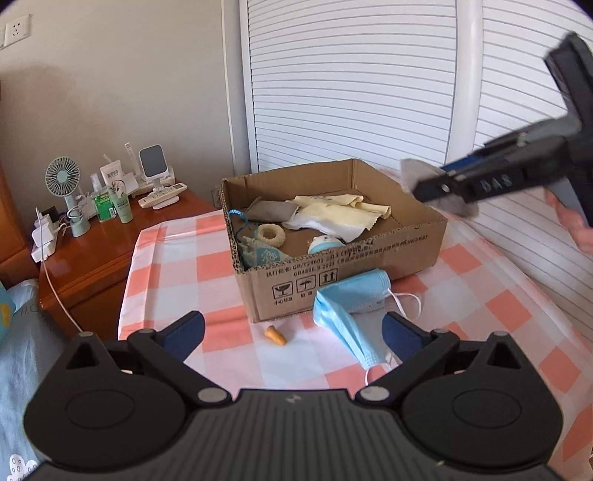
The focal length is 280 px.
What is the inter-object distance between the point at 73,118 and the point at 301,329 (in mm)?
867

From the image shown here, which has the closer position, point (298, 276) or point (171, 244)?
point (298, 276)

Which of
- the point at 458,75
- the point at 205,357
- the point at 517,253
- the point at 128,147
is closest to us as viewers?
the point at 205,357

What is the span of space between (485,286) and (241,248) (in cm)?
33.0

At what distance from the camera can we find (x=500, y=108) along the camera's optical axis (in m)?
0.329

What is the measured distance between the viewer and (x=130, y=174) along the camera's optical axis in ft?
2.374

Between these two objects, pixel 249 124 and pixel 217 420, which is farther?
pixel 249 124

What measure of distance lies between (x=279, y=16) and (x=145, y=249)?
0.754 meters

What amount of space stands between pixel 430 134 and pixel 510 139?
14.06 inches

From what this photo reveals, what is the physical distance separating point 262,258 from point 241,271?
0.079 m

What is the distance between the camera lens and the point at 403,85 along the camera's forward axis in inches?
19.09

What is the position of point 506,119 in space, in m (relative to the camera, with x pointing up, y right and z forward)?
(0.221, 0.363, 0.330)

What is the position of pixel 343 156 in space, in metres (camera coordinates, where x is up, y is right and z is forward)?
(0.249, 0.135, 0.710)

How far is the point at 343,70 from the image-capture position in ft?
1.883

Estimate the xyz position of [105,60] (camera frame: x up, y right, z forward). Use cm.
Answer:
(57.2, -56.8, 54.1)

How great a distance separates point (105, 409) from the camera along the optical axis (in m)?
0.045

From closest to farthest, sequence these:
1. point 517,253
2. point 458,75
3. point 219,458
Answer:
point 219,458
point 458,75
point 517,253

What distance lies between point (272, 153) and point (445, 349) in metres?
0.949

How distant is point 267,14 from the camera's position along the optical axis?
2.089 ft

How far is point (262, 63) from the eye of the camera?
0.765m

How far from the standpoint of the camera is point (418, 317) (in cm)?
28.5

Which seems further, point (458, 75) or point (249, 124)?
point (249, 124)

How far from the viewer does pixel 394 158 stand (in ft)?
1.947
